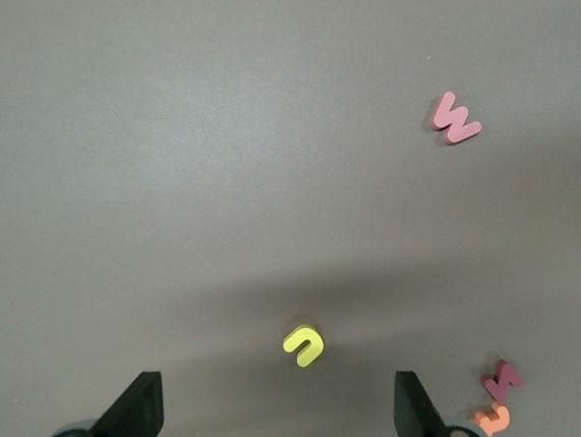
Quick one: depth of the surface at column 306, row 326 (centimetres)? 27.4
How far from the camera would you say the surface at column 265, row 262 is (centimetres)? 27.3
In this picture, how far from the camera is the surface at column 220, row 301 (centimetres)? 27.2
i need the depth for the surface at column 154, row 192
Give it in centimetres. 26.7
